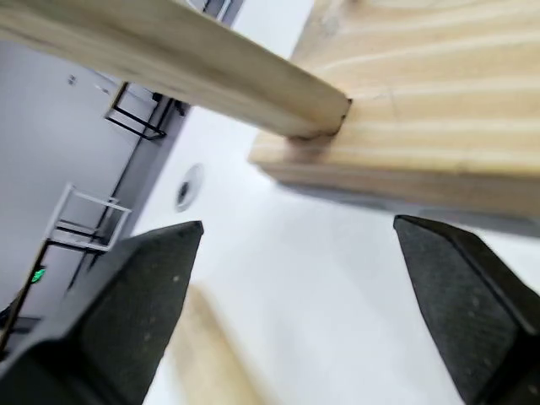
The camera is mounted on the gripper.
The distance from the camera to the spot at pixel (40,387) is 0.042 meters.
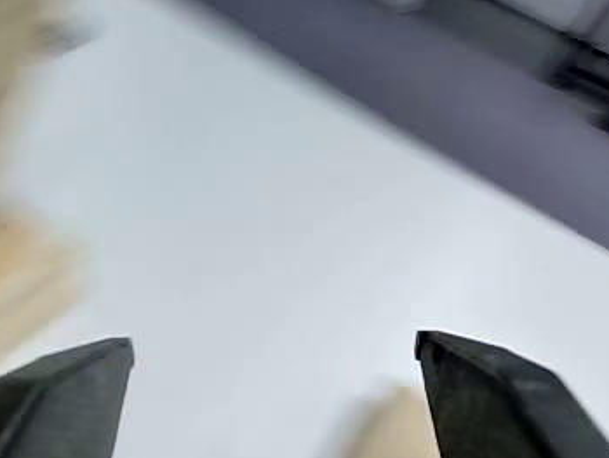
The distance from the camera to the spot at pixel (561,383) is 0.071 meters.
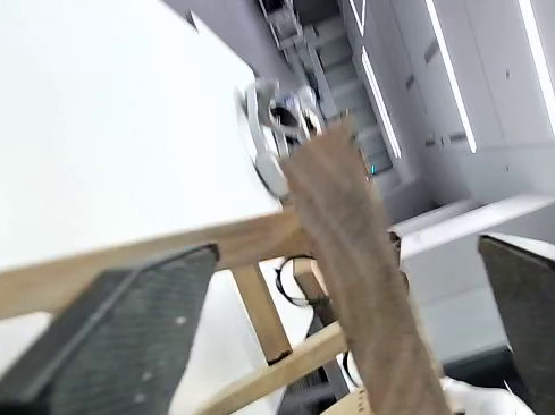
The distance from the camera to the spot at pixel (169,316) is 0.074 meters.
